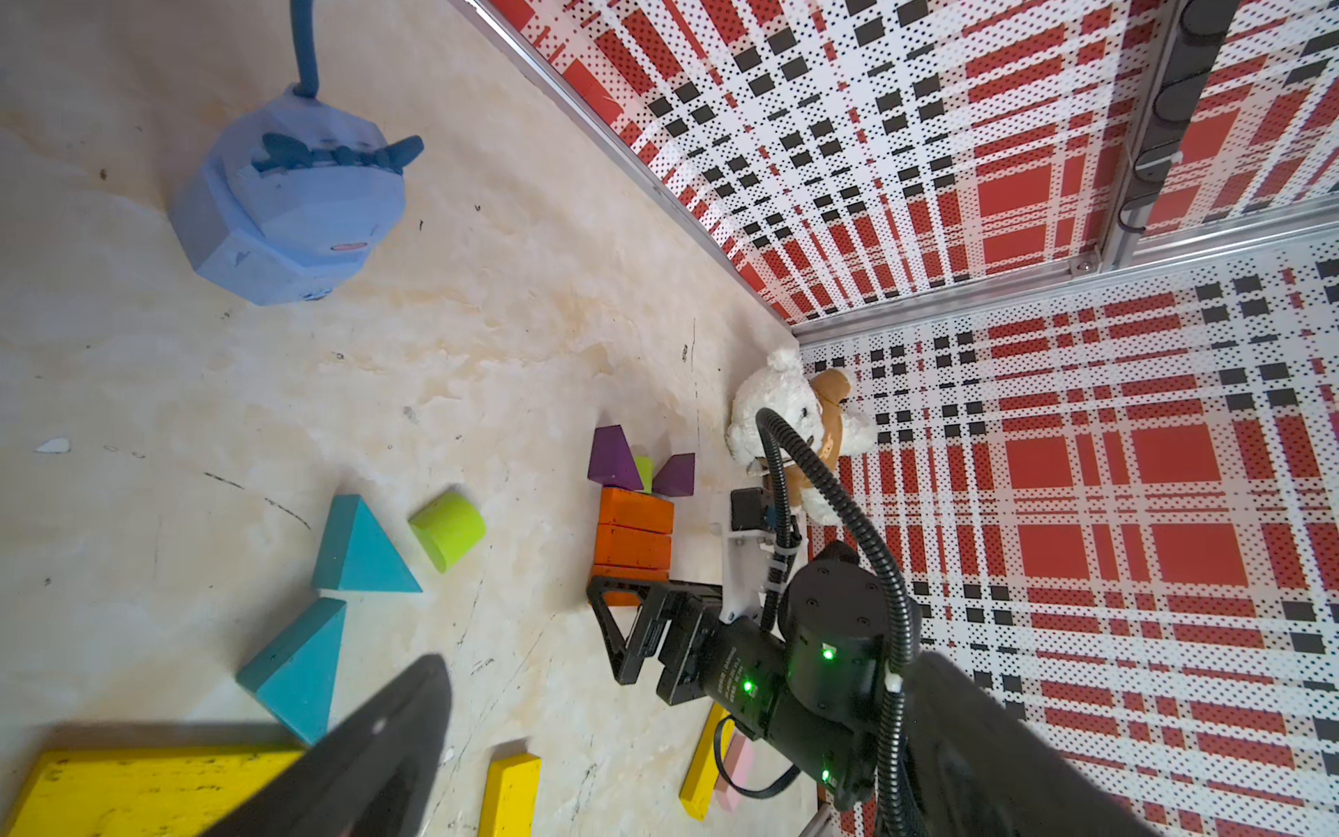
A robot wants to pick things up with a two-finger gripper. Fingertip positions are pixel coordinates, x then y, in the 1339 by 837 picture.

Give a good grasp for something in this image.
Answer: [[174, 704], [361, 647]]

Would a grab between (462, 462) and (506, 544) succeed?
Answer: No

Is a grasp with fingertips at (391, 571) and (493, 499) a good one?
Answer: No

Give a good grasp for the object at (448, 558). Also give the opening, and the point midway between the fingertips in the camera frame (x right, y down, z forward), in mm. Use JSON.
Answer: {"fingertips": [[409, 566], [479, 500]], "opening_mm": 54, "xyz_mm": [-138, 66, 283]}

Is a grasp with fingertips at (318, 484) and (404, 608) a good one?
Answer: Yes

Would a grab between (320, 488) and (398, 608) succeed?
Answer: Yes

